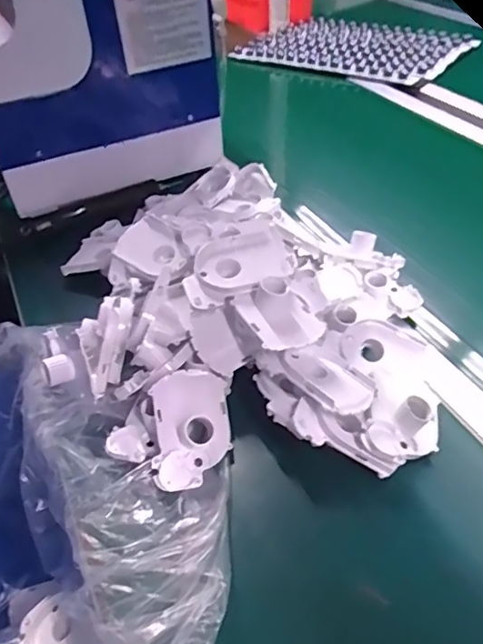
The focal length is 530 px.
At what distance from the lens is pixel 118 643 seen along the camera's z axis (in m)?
0.352

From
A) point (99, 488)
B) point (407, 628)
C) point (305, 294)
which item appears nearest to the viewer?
point (407, 628)

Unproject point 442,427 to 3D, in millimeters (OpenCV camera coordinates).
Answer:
(179, 94, 469)

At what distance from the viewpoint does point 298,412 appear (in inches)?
17.47

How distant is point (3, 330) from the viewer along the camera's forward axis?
59.6 centimetres

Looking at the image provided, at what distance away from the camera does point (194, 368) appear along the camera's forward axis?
479 mm

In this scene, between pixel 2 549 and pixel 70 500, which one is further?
pixel 2 549

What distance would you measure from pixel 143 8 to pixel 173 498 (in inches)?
21.98

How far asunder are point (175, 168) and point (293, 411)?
1.550ft

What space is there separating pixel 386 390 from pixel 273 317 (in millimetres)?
123

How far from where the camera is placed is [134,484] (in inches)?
17.40

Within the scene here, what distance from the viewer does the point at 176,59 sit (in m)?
0.690

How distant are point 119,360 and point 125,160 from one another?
1.169ft

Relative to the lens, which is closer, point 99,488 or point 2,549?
point 99,488

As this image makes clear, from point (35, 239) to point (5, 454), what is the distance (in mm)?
293

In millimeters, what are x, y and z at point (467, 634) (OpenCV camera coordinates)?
(154, 213, 352)

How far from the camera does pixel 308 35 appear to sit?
125.0 cm

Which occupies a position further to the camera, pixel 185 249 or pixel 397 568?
pixel 185 249

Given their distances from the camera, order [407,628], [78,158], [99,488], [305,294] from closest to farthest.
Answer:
[407,628] → [99,488] → [305,294] → [78,158]

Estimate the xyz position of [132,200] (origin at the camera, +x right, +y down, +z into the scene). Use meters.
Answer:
(-0.153, -0.169, 0.743)

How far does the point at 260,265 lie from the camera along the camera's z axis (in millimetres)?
499

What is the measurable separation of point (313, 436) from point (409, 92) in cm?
88.0

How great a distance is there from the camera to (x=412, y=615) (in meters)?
0.363
